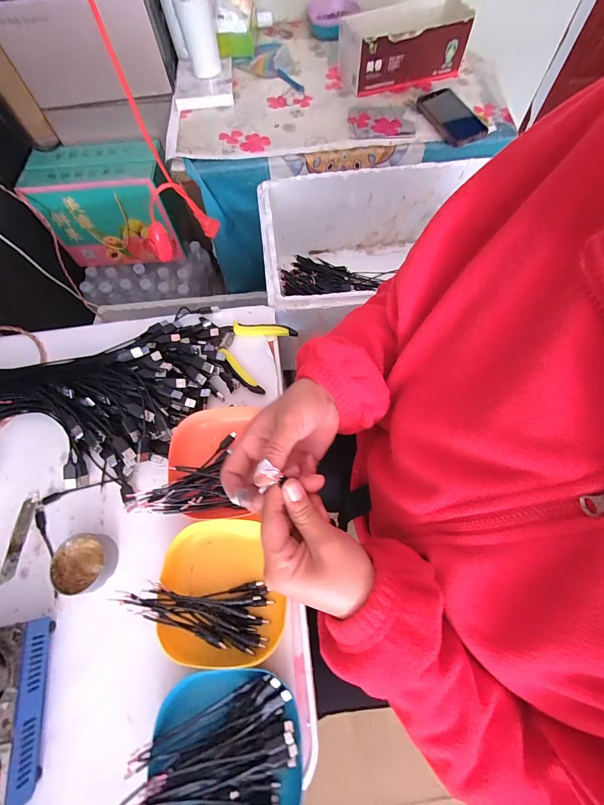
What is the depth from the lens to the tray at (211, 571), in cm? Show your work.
Opposite edges: (221, 519), (221, 668)
True size across the line of sight ~ 17.0 cm
Size in pixels = 668 - 519 = 149 px
Focal length ~ 330 px
Distance = focal length * true size / size in pixels = 330 * 17.0 / 149 = 37.7 cm
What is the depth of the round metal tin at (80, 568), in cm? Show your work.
Opposite edges: (50, 564), (117, 564)
True size across the line of sight ~ 8.0 cm
Size in pixels = 117 - 50 = 67 px
Distance = focal length * true size / size in pixels = 330 * 8.0 / 67 = 39.4 cm
